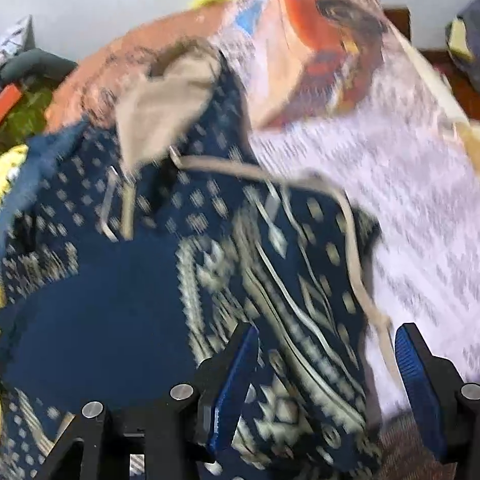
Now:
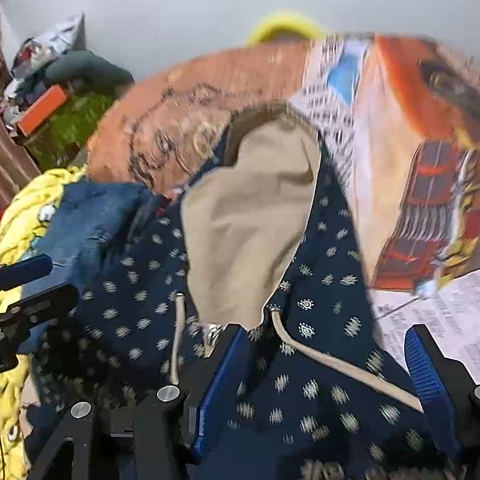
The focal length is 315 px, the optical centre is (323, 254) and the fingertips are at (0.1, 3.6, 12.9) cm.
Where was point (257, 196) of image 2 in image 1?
[171, 96]
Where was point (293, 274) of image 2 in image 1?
[191, 131]
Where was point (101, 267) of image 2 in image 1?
[57, 170]
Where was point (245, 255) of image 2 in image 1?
[158, 128]
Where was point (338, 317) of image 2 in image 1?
[223, 149]
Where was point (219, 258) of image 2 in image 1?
[140, 134]
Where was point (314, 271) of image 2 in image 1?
[207, 128]
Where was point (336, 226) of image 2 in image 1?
[226, 103]
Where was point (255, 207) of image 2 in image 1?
[169, 102]
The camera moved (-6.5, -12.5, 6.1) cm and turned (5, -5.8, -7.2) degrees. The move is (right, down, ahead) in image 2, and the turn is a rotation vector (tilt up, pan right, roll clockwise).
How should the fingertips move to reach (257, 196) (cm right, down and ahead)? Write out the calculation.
Same point in image 1: (171, 96)
Lens distortion: too large to triangulate
Estimated depth ≈ 26.6 cm
Right of the camera ≈ -5.7 cm
Down from the camera ≈ -5.0 cm
From the fingertips = (right, down, depth) - fingertips = (-5.7, -5.0, 26.6) - (0.1, 3.6, 12.9) = (-5.8, -8.6, 13.7) cm
If I closed now, would that point be between the fingertips? no
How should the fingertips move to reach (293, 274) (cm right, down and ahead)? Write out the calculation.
Same point in image 1: (191, 131)
Lens distortion: too large to triangulate
Estimated depth ≈ 23.4 cm
Right of the camera = (x - centre x) × depth / focal length = (293 - 323) × 23.4 / 315 = -2.2 cm
Down from the camera = (y - centre y) × depth / focal length = (274 - 254) × 23.4 / 315 = 1.5 cm
From the fingertips = (right, down, depth) - fingertips = (-2.2, 1.5, 23.4) - (0.1, 3.6, 12.9) = (-2.3, -2.1, 10.5) cm
If I closed now, would that point be between the fingertips? no
